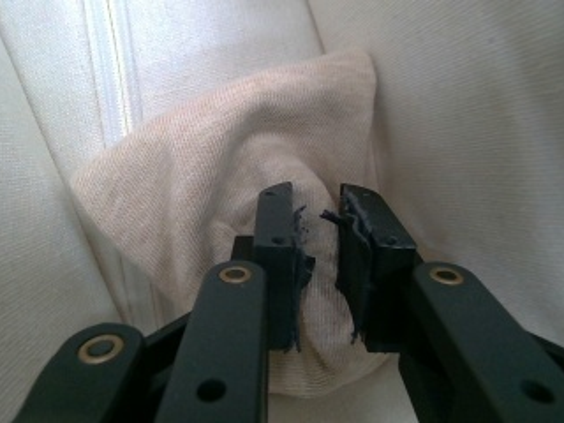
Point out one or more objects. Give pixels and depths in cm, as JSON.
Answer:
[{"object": "beige cloth", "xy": [196, 196], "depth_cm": 9.1}]

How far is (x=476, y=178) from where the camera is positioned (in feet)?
0.240

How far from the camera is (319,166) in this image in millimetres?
103

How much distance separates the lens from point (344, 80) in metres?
0.094

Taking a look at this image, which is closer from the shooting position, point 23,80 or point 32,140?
point 32,140

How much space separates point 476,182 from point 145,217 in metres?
0.073

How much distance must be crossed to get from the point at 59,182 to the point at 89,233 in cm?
1.5

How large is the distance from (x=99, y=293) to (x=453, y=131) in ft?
0.304

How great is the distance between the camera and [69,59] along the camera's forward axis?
11.5cm

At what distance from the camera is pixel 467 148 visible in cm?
7.3

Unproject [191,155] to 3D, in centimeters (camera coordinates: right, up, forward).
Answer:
(-2.1, 1.3, 9.0)

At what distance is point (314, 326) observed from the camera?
0.304ft

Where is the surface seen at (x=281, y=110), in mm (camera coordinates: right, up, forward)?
(0, 25, 95)

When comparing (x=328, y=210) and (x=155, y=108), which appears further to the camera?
(x=155, y=108)

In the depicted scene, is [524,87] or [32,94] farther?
[32,94]

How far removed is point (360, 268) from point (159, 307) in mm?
59

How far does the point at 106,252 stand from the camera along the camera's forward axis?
103mm

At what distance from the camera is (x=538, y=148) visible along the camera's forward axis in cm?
6.9
